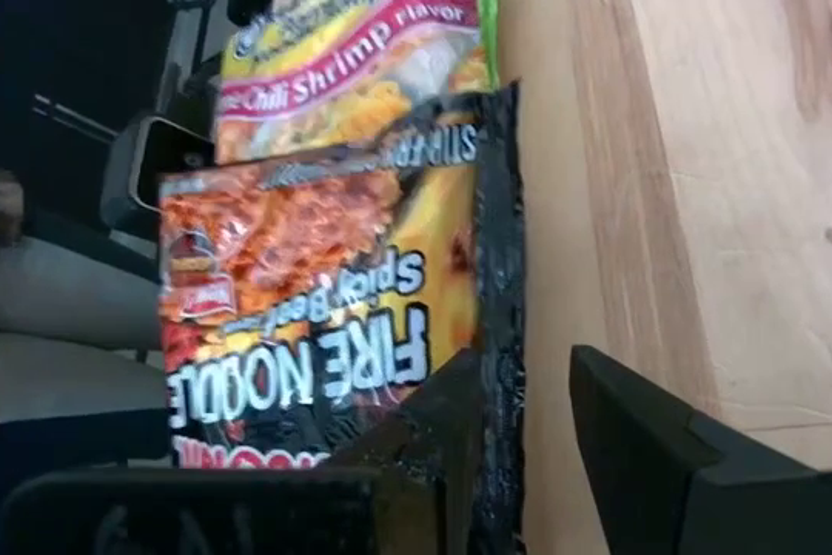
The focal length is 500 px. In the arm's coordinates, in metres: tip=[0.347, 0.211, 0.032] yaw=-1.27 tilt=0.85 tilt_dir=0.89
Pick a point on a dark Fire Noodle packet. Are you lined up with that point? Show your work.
Dark Fire Noodle packet: at (321, 293)
Going straight down, the gripper lands at: (541, 371)
Offset right in the picture: about -0.055 m
Offset up in the picture: about 0.022 m
Picture right, in the arm's axes = (cos(yaw), sin(yaw)) = (cos(-1.27), sin(-1.27)) = (0.296, -0.955)
Picture up, in the arm's axes = (-sin(yaw), cos(yaw)) = (0.955, 0.296)
Move = offset right * picture right + offset up * picture up = -0.055 * (0.296, -0.955) + 0.022 * (0.955, 0.296) = (0.005, 0.059) m
New position = tip + move = (0.347, 0.211) + (0.005, 0.059) = (0.352, 0.270) m
Length of the move = sqrt(0.005^2 + 0.059^2) = 0.059 m
Lined up (within 0.02 m)? 0.059 >= 0.02, so no
